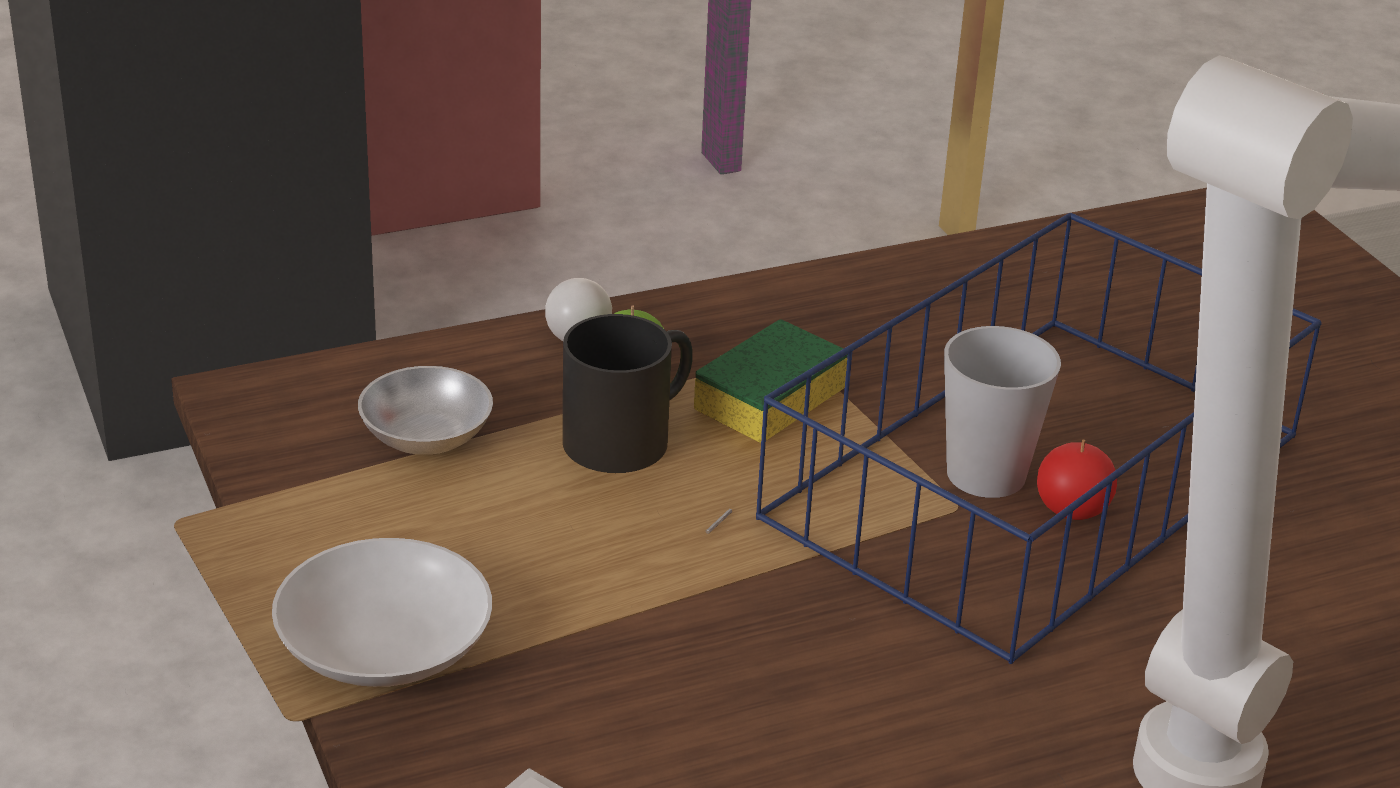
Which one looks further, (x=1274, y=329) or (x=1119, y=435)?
(x=1119, y=435)

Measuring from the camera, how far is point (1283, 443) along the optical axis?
1.84m

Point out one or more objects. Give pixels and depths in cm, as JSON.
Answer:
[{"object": "cup", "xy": [995, 414], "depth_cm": 171.1}, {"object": "ball", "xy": [575, 304], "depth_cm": 188.9}]

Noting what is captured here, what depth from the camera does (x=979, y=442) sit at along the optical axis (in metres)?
1.73

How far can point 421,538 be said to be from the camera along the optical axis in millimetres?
1695

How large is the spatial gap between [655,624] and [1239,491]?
474 millimetres

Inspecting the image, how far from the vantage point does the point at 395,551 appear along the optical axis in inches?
64.41

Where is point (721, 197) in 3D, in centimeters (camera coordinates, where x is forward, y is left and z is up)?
(393.8, -3.7, 34.1)

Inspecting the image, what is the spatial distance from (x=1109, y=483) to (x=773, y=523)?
10.39 inches

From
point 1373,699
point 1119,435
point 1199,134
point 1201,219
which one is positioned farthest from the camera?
point 1201,219

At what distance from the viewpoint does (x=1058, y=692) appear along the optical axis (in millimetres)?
1582

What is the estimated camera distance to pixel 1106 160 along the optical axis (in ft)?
13.49

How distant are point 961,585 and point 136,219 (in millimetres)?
1750

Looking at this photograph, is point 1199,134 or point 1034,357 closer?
point 1199,134

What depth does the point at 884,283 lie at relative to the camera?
203.1 cm

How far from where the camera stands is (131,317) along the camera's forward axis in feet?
10.21

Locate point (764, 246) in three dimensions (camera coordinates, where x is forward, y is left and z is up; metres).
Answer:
(3.805, -0.108, 0.247)

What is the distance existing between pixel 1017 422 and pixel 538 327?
0.45 m
